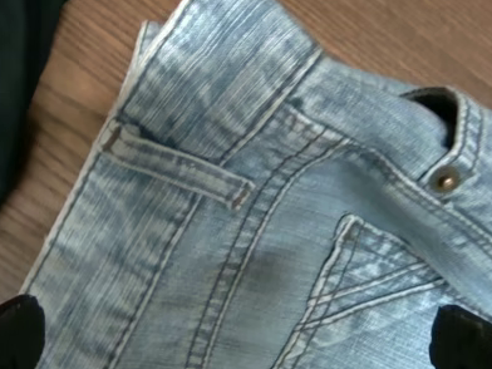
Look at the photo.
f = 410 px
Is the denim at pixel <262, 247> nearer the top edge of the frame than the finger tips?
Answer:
Yes
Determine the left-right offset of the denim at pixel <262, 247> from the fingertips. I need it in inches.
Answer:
0.4 in to the right
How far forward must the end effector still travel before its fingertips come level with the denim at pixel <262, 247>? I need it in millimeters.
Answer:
Approx. 90 mm
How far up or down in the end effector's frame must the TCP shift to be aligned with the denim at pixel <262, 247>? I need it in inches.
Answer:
1.8 in down
